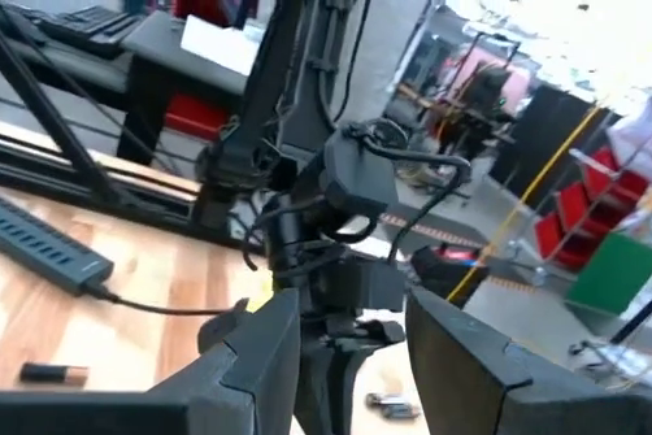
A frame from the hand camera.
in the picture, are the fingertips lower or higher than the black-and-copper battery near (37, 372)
The fingertips are higher in the picture.
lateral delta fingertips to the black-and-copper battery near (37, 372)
The lateral shift required before the jaws line up with the black-and-copper battery near (37, 372) is 238 millimeters left.
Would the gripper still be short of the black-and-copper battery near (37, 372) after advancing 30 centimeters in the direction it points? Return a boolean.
false
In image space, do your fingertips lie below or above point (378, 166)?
In the picture, the fingertips are below point (378, 166).
